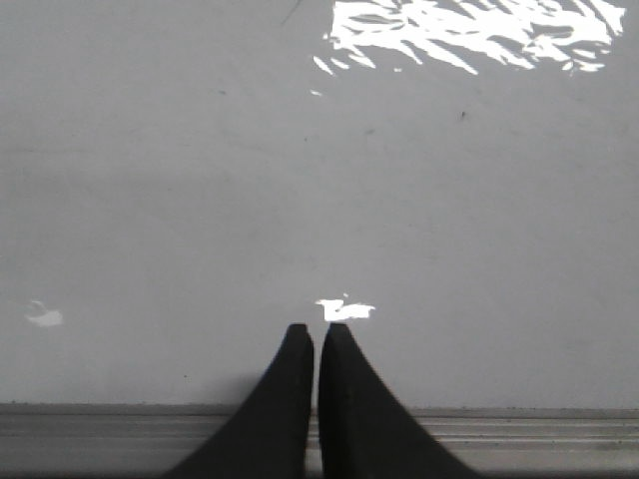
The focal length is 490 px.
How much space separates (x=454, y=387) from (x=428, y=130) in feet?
0.269

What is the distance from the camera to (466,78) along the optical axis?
0.162 metres

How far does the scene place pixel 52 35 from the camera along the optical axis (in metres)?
0.153

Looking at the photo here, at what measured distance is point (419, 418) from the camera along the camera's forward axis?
0.504 ft

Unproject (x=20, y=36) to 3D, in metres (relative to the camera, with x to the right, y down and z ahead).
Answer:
(-0.092, -0.056, 0.153)

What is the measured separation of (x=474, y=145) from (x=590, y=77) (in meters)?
0.046

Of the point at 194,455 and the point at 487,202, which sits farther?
the point at 487,202

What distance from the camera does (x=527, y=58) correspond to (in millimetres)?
164

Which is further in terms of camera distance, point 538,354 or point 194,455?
point 538,354

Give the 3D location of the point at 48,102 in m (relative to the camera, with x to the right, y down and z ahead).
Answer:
(-0.083, -0.036, 0.152)

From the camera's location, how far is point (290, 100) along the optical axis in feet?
0.518

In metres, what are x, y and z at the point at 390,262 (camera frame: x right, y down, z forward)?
(0.022, 0.014, 0.156)

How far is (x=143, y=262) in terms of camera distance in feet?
0.494

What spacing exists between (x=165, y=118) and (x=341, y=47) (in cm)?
6.1

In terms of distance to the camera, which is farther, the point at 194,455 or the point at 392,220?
the point at 392,220

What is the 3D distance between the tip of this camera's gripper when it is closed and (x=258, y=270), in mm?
45

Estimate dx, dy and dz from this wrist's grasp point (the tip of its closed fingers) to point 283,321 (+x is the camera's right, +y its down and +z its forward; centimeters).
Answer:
(-1.1, -0.1, 3.6)

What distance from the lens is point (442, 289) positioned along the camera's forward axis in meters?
0.156

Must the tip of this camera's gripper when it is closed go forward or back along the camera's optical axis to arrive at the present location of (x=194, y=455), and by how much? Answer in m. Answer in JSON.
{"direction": "back", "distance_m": 0.051}

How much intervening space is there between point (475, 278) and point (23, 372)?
0.139m

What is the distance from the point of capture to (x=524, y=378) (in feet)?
0.511

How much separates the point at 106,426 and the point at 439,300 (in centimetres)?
10.7

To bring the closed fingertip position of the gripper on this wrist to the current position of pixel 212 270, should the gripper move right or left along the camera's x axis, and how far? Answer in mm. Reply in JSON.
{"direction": "left", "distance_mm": 33}

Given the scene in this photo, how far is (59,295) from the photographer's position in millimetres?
148

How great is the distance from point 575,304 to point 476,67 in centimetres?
8.3
